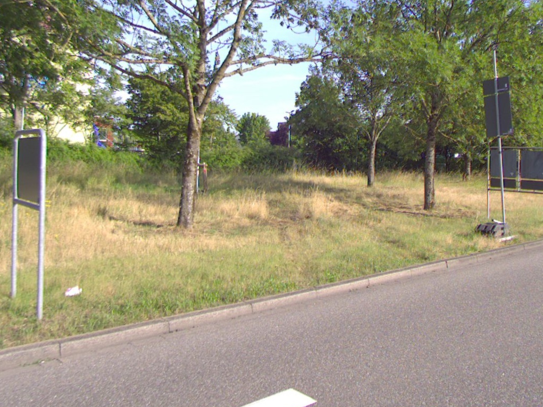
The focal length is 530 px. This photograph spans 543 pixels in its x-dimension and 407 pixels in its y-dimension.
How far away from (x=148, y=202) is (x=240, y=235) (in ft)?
14.3

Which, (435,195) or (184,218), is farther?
(435,195)

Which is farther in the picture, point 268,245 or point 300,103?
point 300,103

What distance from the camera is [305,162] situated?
39.1 meters

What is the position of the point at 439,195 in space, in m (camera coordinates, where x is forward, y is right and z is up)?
(19.87, 6.32, 0.28)

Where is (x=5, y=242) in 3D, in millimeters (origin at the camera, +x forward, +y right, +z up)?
(8477, -4203, -589)

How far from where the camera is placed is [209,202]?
14.9 m

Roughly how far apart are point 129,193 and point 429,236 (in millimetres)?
9611

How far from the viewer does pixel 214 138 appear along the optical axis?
113ft

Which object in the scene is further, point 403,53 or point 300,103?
point 300,103

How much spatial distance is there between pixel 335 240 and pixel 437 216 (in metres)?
6.09

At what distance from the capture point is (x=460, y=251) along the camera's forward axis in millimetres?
9018

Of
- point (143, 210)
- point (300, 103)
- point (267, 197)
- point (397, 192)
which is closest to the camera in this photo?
point (143, 210)

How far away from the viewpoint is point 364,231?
1100cm

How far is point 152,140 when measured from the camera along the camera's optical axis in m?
30.7

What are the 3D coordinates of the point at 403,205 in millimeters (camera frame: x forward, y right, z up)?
(18072, 4540, -65)

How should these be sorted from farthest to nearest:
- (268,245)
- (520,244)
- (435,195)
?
(435,195) > (520,244) > (268,245)

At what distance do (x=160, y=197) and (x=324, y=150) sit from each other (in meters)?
25.1

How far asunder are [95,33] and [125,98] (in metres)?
23.8

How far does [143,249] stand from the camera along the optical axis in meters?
8.46

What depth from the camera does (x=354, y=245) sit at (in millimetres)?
9330

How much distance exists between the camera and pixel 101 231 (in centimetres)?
997

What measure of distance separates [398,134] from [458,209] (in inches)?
607
